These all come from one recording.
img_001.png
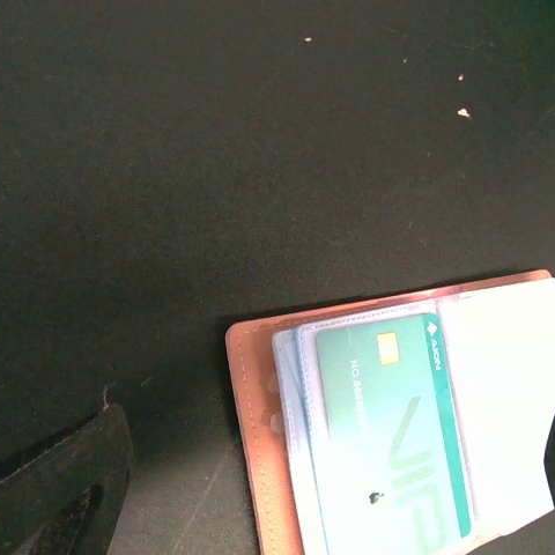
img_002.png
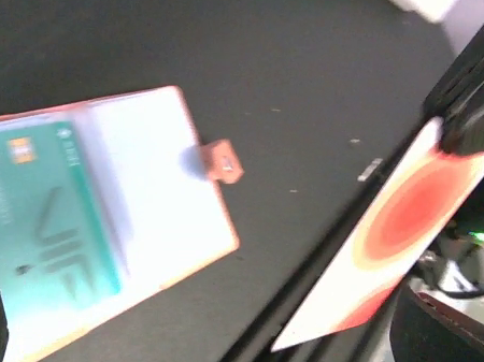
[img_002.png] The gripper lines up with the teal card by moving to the left.
